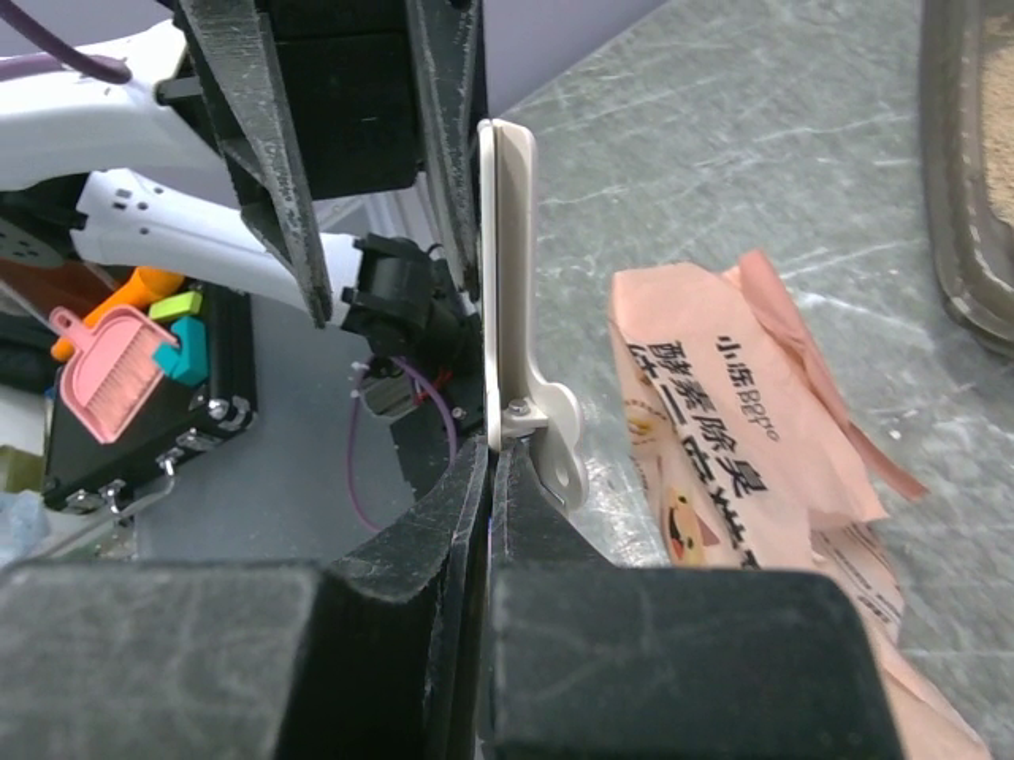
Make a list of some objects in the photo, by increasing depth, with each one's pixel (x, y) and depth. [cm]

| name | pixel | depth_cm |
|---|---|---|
| pink plastic bag | [748, 453] | 31.7 |
| teal block | [190, 369] | 67.1 |
| black case | [178, 423] | 67.8 |
| teal block | [165, 357] | 69.2 |
| yellow-green block | [189, 303] | 72.8 |
| pink dustpan | [111, 374] | 74.3 |

